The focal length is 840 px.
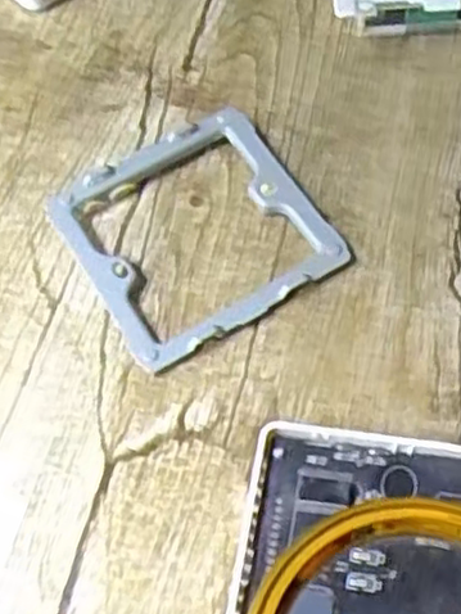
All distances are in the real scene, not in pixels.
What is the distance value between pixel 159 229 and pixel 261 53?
0.096 m

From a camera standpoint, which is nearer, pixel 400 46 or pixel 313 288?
pixel 313 288

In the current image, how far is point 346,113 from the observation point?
0.334 metres

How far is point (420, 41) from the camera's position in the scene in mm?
352

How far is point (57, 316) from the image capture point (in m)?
0.301

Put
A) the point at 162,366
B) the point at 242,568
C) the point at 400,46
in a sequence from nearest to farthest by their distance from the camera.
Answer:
the point at 242,568 → the point at 162,366 → the point at 400,46

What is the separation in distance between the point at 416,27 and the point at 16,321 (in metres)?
0.202

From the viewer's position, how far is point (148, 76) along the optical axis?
1.166 ft

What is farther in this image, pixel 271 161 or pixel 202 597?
pixel 271 161

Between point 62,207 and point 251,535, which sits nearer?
point 251,535

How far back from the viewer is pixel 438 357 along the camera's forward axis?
0.277 metres

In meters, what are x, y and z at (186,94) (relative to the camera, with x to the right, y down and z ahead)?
(-0.018, -0.086, 0.348)

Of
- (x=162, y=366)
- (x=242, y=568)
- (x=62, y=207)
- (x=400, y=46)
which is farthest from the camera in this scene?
(x=400, y=46)

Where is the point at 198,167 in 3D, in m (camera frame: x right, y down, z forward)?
(-0.012, -0.054, 0.329)

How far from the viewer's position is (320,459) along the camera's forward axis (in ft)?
0.831

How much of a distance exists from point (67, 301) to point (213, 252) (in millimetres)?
55

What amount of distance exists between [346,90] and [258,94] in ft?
0.116

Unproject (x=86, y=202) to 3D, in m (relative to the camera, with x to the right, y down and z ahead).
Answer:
(-0.053, -0.039, 0.319)

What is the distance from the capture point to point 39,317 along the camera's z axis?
30.1 cm

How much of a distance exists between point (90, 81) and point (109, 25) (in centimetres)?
3.4

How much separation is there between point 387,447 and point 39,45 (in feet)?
0.774

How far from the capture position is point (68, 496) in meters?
0.267

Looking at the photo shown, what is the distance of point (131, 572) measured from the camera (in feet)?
0.828
